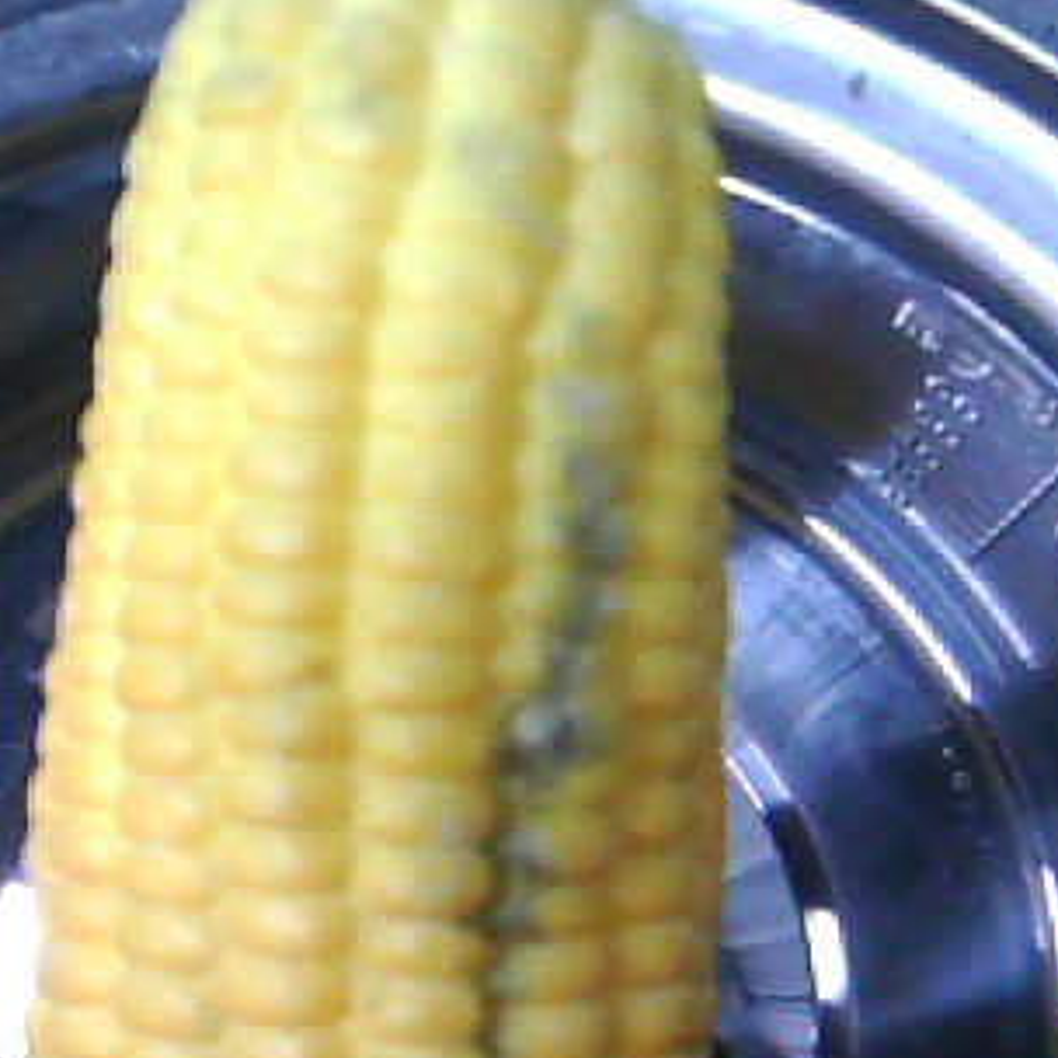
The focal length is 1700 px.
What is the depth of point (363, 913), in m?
0.096
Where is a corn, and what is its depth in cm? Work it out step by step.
Position in the image: (374, 809)
Edge pixels: (44, 759), (719, 780)
Size in pixels = sqrt((719 - 44)**2 + (780 - 759)**2) = 675 px
True size ~ 4.1 cm
Depth = focal length * true size / size in pixels = 1700 * 4.1 / 675 = 10.3 cm
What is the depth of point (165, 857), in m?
0.099
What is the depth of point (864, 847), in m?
0.232
